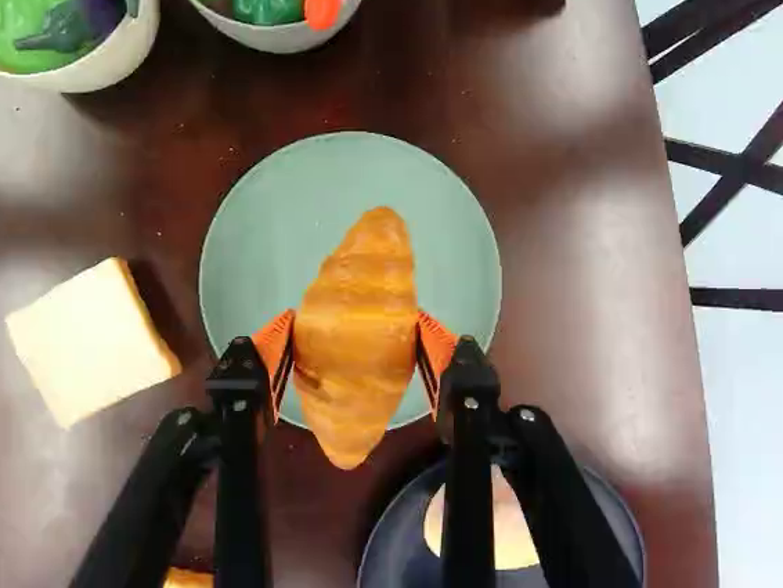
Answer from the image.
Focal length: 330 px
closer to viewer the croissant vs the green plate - the croissant
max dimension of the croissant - 127 millimetres
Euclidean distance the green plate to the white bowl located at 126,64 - 300 millimetres
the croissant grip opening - 59 millimetres
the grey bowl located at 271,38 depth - 250 millimetres
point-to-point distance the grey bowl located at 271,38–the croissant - 240 millimetres
